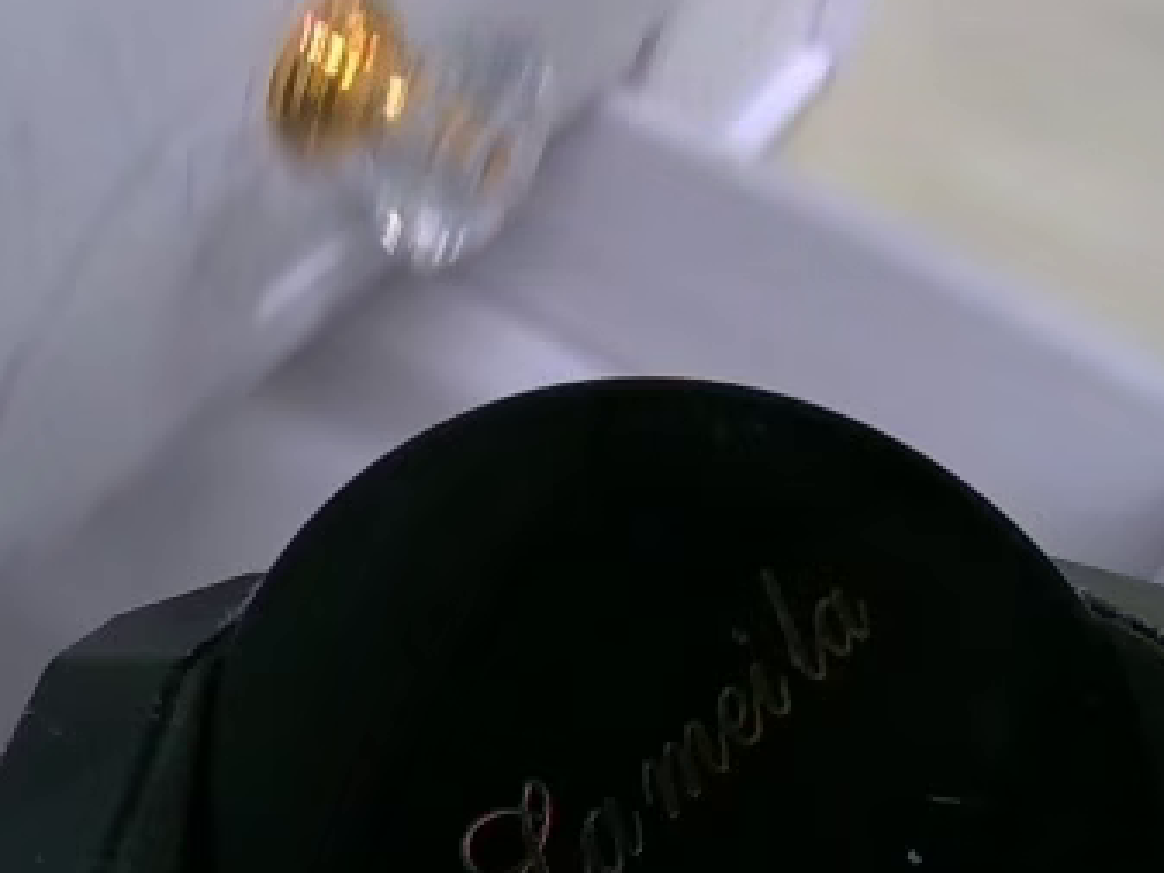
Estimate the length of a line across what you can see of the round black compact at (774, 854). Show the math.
Real span ≈ 4.9 cm
Endpoints: (215, 854), (1131, 854)
Apparent span = 1131 - 215 = 916 px
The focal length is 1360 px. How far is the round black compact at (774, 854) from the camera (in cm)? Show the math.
Distance from the camera = focal length · real span / apparent span = 1360 · 4.9 / 916 = 7.3 cm
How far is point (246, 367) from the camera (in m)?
0.116
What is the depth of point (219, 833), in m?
0.070
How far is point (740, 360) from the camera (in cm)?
18.4
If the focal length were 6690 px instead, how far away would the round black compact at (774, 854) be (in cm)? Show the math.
Distance from the camera = focal length · real span / apparent span = 6690 · 4.9 / 916 = 35.8 cm
